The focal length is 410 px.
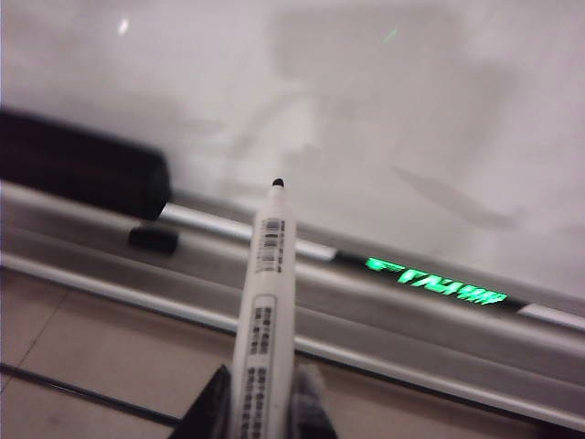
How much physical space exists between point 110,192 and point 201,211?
63 millimetres

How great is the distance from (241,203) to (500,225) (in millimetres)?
166

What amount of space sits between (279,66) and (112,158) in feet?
0.416

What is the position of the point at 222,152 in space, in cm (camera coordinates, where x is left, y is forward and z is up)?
(4.6, 25.5, 4.0)

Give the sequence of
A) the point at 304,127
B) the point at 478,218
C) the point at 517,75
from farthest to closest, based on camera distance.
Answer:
1. the point at 478,218
2. the point at 304,127
3. the point at 517,75

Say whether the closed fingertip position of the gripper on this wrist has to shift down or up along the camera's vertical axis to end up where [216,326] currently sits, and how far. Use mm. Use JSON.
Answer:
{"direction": "down", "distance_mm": 35}

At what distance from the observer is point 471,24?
0.533 ft

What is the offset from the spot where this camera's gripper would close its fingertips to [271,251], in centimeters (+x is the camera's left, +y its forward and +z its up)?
(-0.2, 1.4, 2.8)

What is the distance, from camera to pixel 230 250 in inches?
12.31

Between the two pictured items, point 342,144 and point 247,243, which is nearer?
point 342,144

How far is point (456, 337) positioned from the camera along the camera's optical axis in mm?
293

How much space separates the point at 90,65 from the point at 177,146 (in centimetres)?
6.3

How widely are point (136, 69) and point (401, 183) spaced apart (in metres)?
0.157

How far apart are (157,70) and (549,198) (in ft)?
0.712

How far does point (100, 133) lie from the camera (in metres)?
0.269

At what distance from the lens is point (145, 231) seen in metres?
0.305

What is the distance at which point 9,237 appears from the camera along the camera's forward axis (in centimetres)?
29.9

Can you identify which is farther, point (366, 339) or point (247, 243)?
point (247, 243)

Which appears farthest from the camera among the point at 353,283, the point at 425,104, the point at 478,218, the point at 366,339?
the point at 353,283

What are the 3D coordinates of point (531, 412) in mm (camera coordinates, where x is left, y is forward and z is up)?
(-151, 269, -126)

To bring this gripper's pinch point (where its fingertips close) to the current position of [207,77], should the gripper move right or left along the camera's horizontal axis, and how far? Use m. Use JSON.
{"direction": "left", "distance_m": 0.037}

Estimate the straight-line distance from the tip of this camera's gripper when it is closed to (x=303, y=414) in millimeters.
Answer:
19

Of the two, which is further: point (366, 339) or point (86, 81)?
point (366, 339)

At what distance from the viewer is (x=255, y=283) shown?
0.340 feet

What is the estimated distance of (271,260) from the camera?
0.354 feet

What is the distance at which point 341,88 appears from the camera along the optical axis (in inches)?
7.83

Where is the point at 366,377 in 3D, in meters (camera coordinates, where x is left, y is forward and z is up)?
(-0.047, 0.283, -0.108)
